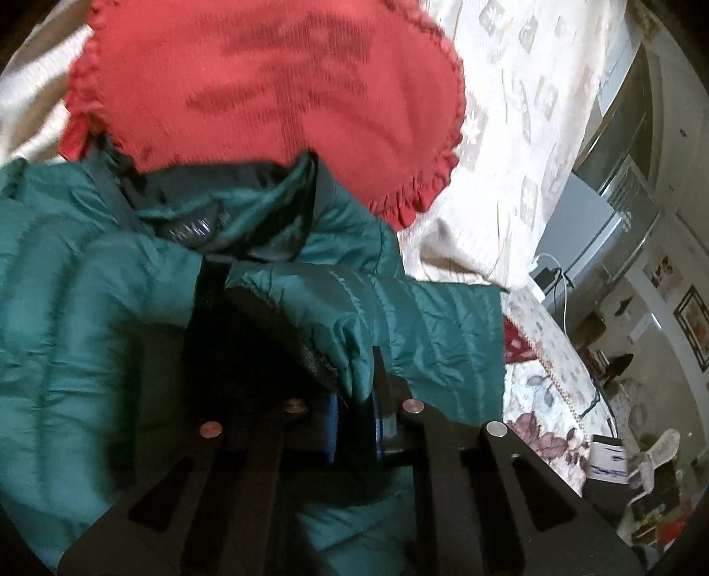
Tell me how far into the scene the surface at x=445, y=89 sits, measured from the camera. 20.8cm.
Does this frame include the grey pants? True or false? False.
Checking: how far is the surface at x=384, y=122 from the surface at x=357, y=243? 11.2cm.
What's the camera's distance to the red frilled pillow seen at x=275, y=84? 13.9cm.
